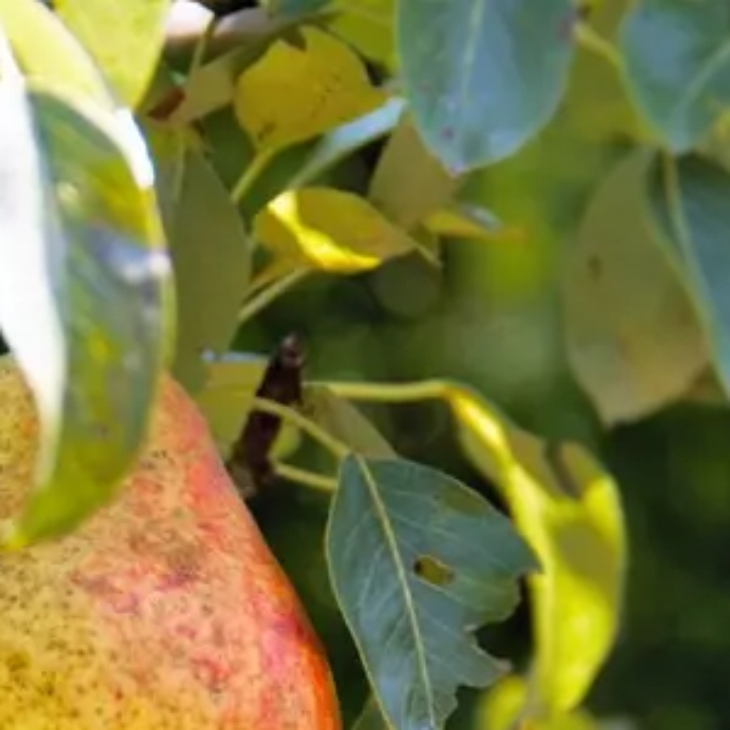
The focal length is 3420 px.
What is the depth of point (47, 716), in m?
0.464
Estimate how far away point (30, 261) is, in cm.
39.8
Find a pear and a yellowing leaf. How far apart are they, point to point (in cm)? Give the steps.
Pear: pixel (83, 697), depth ≈ 46.5 cm
Yellowing leaf: pixel (329, 232), depth ≈ 55.5 cm
Offset across the image ≈ 8.4 cm
Depth offset = 55.5 - 46.5 = 9.0 cm
Straight-line distance = sqrt(offset across the image^2 + depth offset^2) = sqrt(8.4^2 + 9.0^2) = 12.3 cm
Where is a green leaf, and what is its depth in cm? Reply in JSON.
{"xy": [74, 290], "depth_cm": 39.9}
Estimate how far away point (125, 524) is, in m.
0.480
